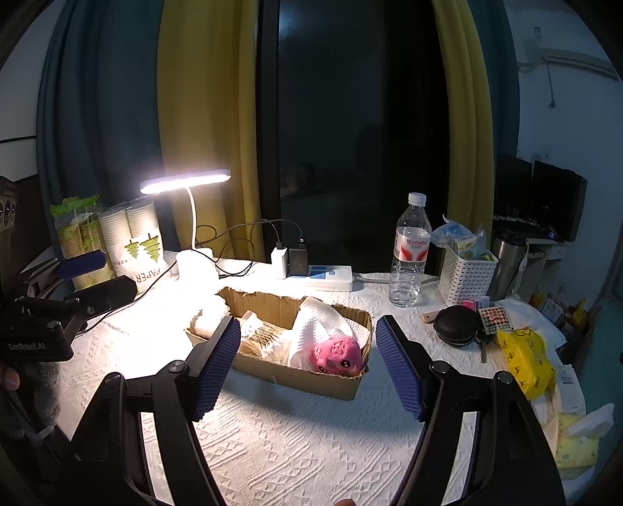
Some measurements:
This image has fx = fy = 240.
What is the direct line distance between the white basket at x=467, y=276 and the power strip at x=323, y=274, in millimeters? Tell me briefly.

Around 313 millimeters.

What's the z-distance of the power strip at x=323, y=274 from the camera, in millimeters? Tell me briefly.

Around 534 millimeters.

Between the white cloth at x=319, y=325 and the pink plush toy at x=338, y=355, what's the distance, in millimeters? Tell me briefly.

Roughly 74 millimeters in a straight line.

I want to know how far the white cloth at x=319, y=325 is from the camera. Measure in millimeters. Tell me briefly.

About 337 millimeters.

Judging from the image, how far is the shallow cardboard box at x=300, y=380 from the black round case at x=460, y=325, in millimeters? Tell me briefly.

Roughly 277 millimeters in a straight line.

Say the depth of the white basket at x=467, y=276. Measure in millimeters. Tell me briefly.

Approximately 401 millimeters.

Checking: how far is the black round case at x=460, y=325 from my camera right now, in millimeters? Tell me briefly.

About 335 millimeters.

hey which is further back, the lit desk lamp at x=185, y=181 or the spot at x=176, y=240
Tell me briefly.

The spot at x=176, y=240 is further.

